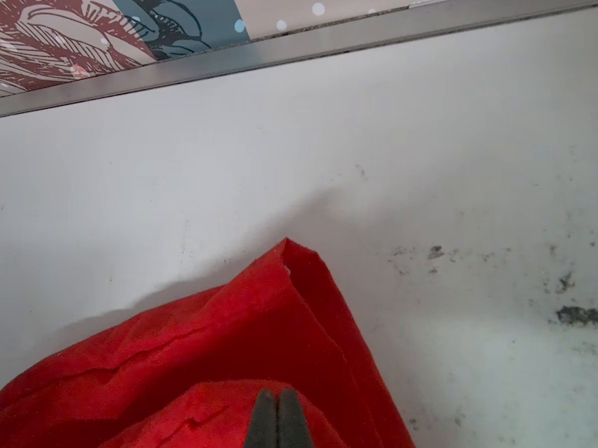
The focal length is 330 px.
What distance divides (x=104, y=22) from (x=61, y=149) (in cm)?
9.9

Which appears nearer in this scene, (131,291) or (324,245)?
(324,245)

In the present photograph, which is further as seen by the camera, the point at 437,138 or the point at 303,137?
the point at 303,137

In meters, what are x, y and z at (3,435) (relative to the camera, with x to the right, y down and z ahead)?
(-0.171, 0.115, 0.185)

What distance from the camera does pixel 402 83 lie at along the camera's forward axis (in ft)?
0.63

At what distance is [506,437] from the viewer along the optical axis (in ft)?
0.48

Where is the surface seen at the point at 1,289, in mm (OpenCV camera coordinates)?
(-224, 46, 238)

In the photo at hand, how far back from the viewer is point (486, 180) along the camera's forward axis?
170mm

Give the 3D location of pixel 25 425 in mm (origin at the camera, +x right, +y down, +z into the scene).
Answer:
(-157, 108, 184)

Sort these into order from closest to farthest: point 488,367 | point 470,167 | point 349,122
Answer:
point 488,367 → point 470,167 → point 349,122

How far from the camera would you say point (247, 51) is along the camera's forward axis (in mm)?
251

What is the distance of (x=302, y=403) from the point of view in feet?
0.45

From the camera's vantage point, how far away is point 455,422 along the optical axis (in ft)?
0.50

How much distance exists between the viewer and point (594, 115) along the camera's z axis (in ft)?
0.54

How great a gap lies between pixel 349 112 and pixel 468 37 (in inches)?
2.89

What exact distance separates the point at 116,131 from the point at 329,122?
0.534ft

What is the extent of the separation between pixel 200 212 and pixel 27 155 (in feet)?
0.59

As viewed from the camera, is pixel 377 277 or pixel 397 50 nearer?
pixel 377 277

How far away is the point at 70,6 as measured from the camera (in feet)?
0.77

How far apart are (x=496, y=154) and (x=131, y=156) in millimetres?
228

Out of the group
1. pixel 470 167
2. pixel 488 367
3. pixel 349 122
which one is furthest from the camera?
pixel 349 122

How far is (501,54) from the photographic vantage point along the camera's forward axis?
182mm

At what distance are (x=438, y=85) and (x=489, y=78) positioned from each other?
0.03 m
